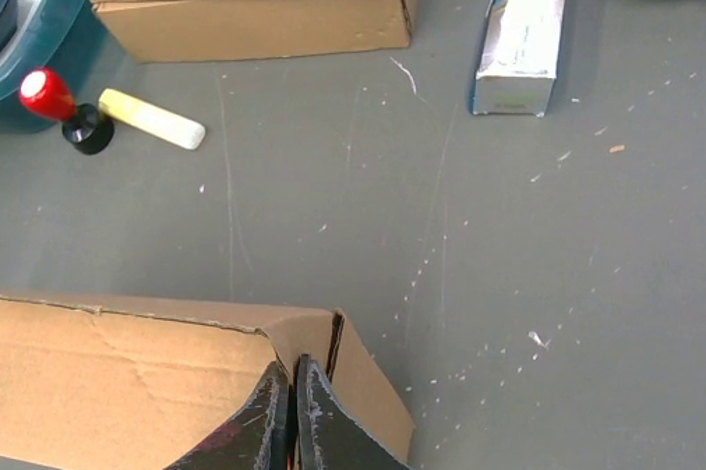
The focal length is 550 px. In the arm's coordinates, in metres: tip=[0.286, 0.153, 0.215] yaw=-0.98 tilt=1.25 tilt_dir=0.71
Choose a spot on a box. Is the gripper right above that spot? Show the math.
Box: pixel (208, 7)
Where the gripper would land: (405, 438)
Offset right in the picture ≈ -0.124 m
Offset up in the picture ≈ 0.323 m
Picture right, in the arm's axes = (cos(yaw), sin(yaw)) = (cos(-0.98), sin(-0.98)) = (0.557, -0.830)
Picture up, in the arm's axes = (-sin(yaw), cos(yaw)) = (0.830, 0.557)
Move = offset right × picture right + offset up × picture up = -0.124 × (0.557, -0.830) + 0.323 × (0.830, 0.557) = (0.199, 0.283) m
New position = tip + move = (0.286, 0.153) + (0.199, 0.283) = (0.485, 0.436) m
Length of the move = √(0.199² + 0.283²) = 0.346 m
Lined up (within 0.02 m)? 0.346 ≥ 0.02, so no
